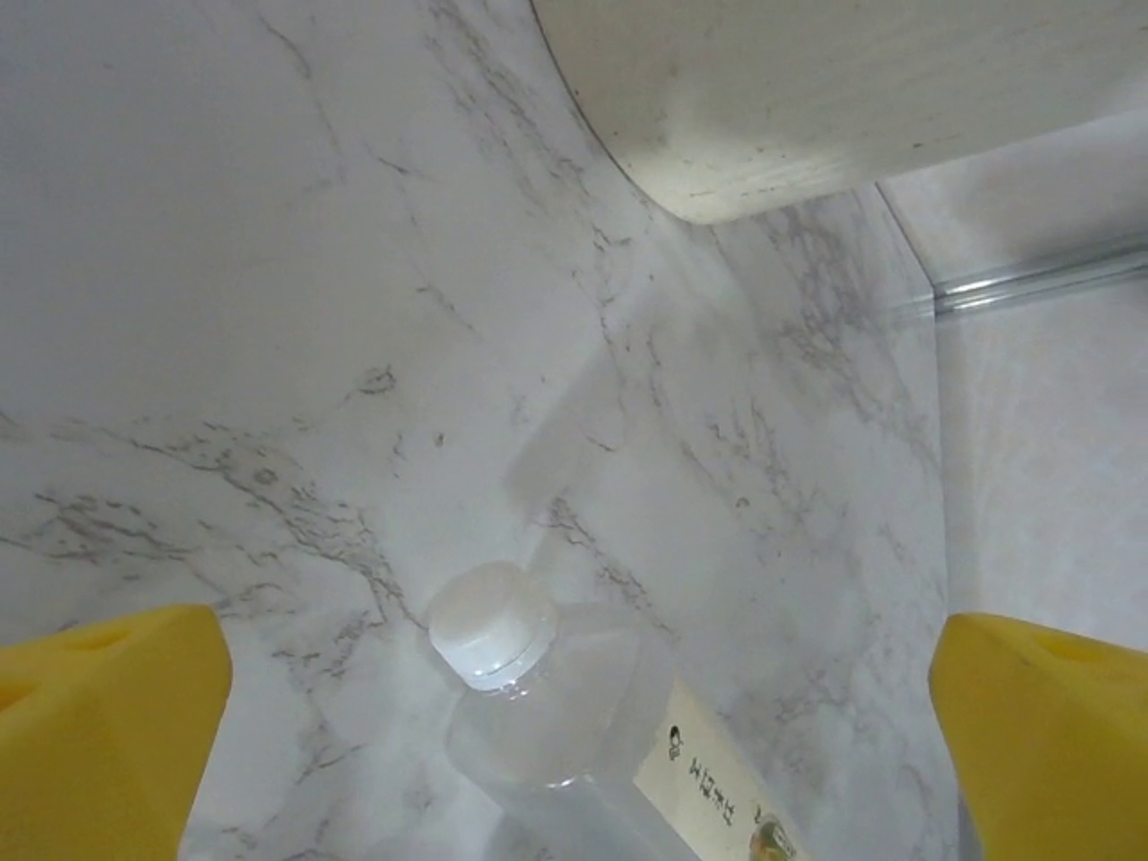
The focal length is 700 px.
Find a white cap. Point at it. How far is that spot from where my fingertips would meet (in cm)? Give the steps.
Where the fingertips would meet: pixel (578, 646), depth ~ 9.5 cm
White cap: pixel (492, 617), depth ~ 17.6 cm
Forward = object depth - fingertip depth = 17.6 - 9.5 = 8.1 cm
Right of the fingertips ~ -2.1 cm
Down from the fingertips ~ 1.8 cm
Total distance = sqrt(forward**2 + right**2 + down**2) = sqrt(8.1**2 + (-2.1)**2 + 1.8**2) = 8.6 cm
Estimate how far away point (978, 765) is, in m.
0.087
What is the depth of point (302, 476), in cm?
18.3
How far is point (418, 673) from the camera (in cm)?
20.2
